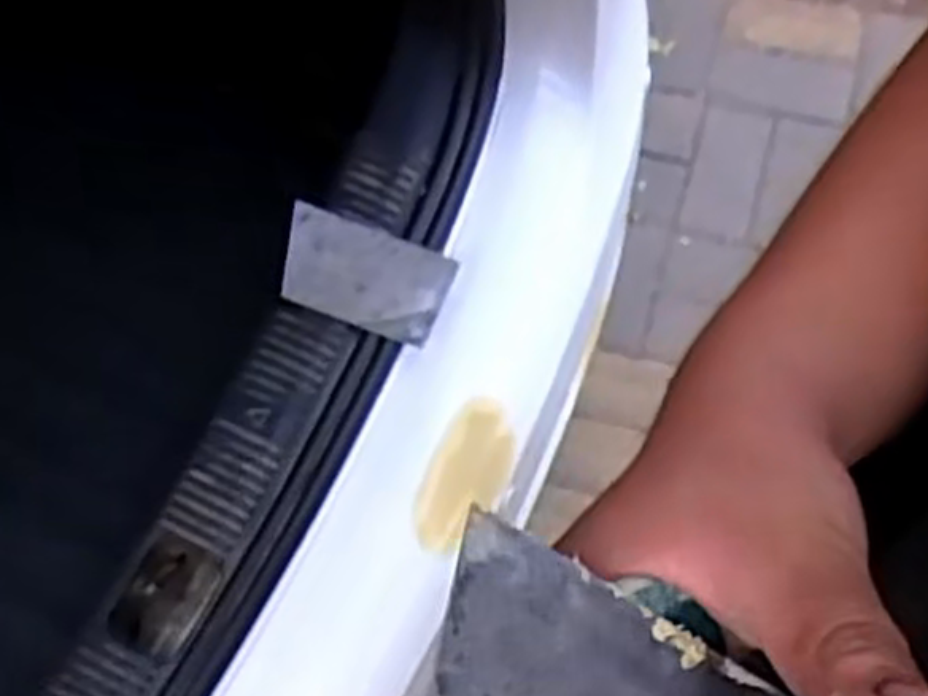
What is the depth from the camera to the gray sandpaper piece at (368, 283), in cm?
91.0
